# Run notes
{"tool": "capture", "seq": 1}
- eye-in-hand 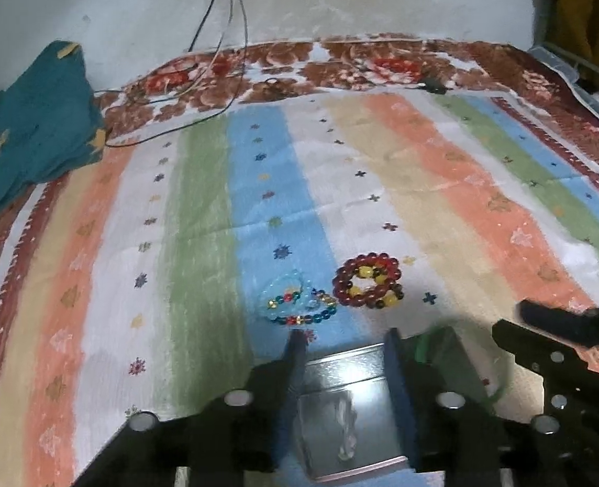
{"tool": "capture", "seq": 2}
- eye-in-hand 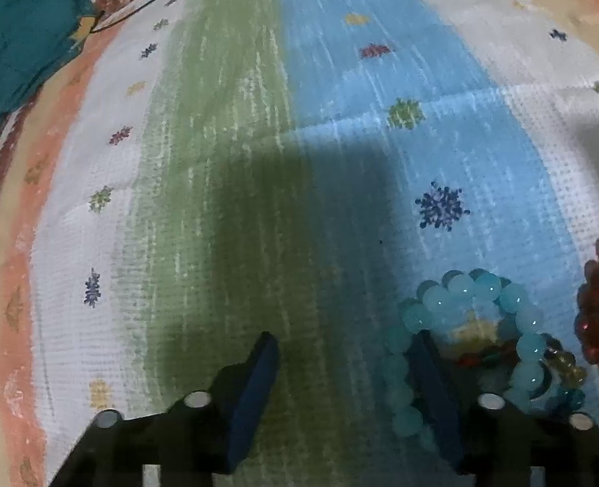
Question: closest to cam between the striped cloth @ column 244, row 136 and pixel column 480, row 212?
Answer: Pixel column 480, row 212

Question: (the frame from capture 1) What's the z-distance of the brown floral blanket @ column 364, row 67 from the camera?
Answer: Approx. 0.818 m

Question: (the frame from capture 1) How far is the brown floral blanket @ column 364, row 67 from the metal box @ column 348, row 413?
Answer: Approx. 0.880 m

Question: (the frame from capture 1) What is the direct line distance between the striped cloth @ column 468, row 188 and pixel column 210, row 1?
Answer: Approx. 0.901 m

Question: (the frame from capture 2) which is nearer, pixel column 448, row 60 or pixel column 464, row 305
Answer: Pixel column 464, row 305

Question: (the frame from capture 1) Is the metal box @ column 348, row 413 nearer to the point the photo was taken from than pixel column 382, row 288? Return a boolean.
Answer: True

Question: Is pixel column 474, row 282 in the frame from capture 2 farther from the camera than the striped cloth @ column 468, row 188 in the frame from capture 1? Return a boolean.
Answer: False

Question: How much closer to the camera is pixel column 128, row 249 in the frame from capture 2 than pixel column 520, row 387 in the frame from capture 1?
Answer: 0.073 m

